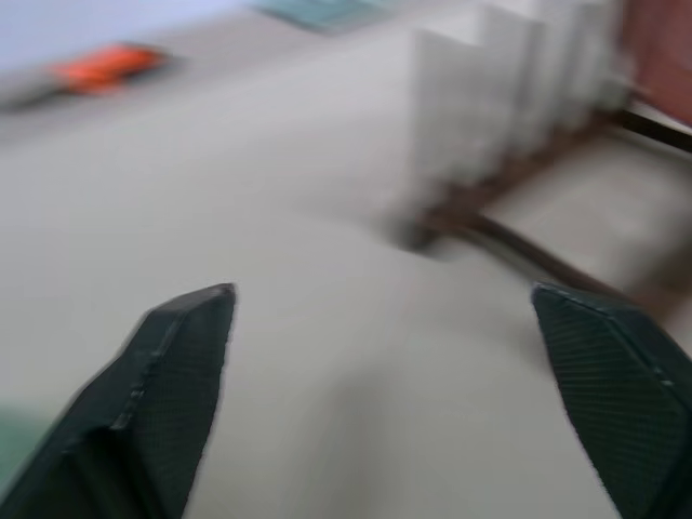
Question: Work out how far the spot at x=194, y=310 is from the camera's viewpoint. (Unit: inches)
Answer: 3.0 in

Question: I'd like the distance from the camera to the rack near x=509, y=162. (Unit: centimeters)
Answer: 24.2 cm

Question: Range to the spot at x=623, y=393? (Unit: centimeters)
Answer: 6.9 cm

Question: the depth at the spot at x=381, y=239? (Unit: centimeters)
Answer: 22.3 cm

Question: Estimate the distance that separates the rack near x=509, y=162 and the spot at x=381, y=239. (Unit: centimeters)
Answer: 8.9 cm

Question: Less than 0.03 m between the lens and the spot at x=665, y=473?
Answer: no

